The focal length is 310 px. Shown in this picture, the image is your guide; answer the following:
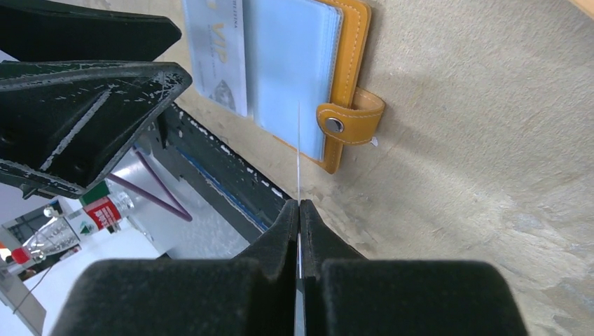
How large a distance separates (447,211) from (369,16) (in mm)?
107

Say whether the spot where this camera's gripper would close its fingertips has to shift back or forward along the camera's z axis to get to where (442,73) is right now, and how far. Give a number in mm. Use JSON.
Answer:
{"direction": "back", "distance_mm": 18}

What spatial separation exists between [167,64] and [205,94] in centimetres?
10.2

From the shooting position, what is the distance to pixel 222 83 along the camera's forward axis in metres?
0.224

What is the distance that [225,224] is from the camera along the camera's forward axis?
14.78 inches

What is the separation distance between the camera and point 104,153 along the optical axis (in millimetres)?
159

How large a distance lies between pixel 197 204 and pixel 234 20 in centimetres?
28.4

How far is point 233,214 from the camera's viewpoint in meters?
0.345

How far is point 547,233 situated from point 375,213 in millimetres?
92

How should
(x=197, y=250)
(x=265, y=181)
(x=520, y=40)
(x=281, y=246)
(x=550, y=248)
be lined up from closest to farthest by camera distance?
(x=281, y=246) → (x=520, y=40) → (x=550, y=248) → (x=265, y=181) → (x=197, y=250)

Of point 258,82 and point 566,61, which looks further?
point 258,82

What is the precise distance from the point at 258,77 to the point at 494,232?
0.162m

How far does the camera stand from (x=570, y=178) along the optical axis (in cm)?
11.9

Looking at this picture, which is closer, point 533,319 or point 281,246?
point 281,246

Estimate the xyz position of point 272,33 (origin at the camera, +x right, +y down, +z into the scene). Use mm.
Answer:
(-17, -79, 171)

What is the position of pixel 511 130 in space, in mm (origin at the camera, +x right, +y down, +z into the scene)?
(86, -18, 124)

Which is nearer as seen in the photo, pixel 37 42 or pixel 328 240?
pixel 328 240

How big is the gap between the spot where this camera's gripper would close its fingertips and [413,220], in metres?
0.078

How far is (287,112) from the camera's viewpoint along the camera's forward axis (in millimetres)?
196

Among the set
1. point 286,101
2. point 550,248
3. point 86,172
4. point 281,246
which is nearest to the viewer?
point 281,246

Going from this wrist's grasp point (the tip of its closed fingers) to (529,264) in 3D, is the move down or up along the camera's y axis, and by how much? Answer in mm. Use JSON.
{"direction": "down", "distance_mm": 29}

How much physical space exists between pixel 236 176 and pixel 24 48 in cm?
18.1

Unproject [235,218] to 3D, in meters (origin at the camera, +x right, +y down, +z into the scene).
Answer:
(-0.076, 0.052, 0.346)

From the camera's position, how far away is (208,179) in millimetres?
346

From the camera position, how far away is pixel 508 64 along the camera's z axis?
0.114 metres

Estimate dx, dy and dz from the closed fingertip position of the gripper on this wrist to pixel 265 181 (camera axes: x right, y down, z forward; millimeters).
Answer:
(-32, -8, 125)

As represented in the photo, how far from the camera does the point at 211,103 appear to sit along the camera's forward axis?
0.912 feet
